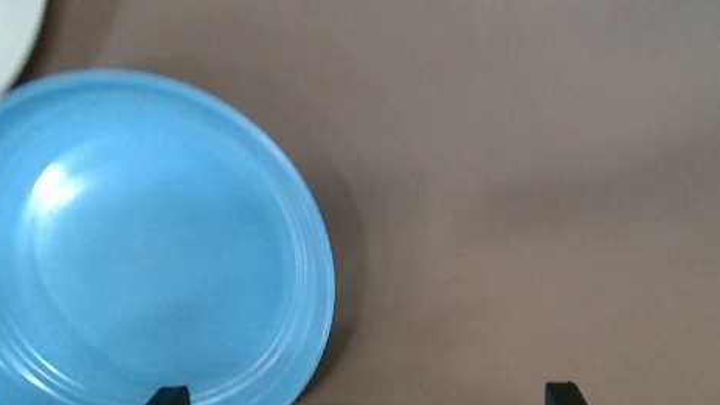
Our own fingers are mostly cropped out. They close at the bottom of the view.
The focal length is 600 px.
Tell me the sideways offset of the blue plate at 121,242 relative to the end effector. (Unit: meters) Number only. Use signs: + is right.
-0.131
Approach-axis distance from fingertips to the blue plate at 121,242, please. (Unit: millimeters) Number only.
137
